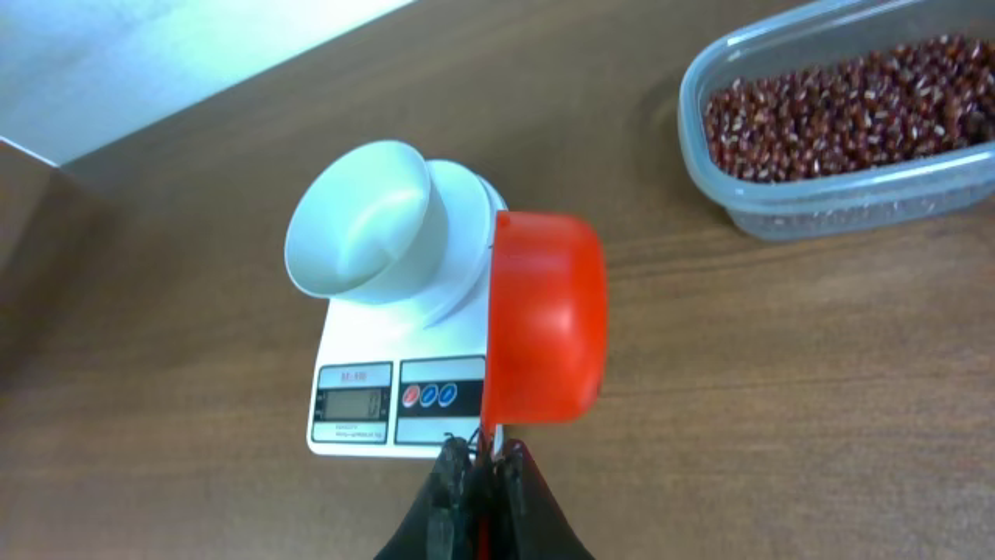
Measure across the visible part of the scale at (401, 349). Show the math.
Real size ≈ 21.2 cm
Opposite edges: (368, 456), (406, 145)
Size in the image = sqrt((406 - 368)^2 + (456 - 145)^2) = 313 px
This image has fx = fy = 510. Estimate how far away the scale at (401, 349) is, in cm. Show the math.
Depth = focal length * real size / size in the image = 510 * 21.2 / 313 = 34.5 cm
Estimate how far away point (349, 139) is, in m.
0.53
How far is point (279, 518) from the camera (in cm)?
36.6
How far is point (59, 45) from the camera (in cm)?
67.1
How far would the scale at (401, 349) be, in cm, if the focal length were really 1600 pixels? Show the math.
Depth = focal length * real size / size in the image = 1600 * 21.2 / 313 = 108.4 cm
